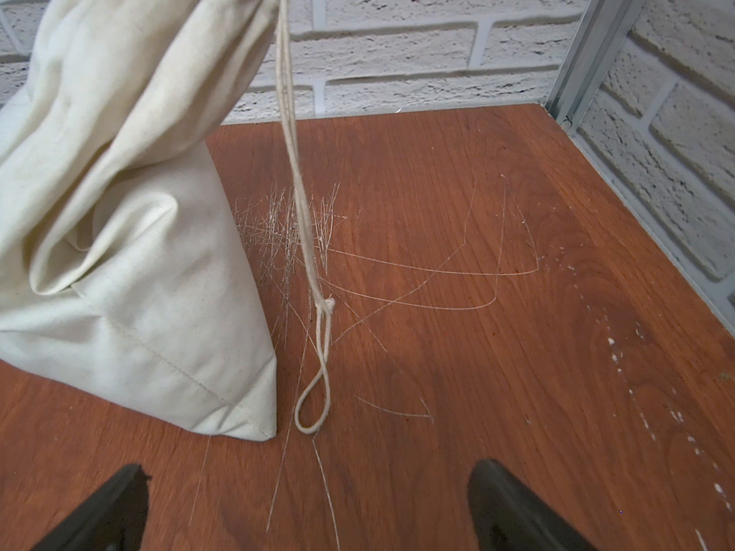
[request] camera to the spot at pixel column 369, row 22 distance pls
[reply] About 14.9 in from the camera.
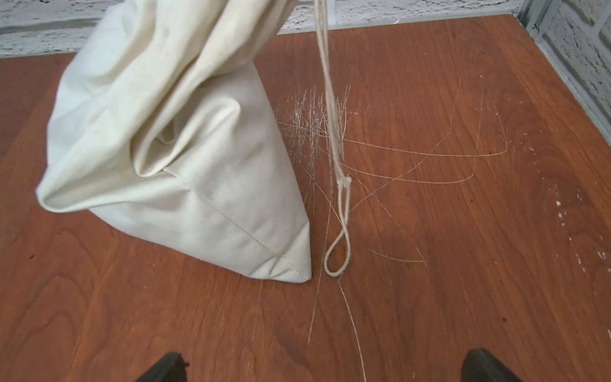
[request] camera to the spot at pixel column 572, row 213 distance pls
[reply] About 9.0 in from the camera.
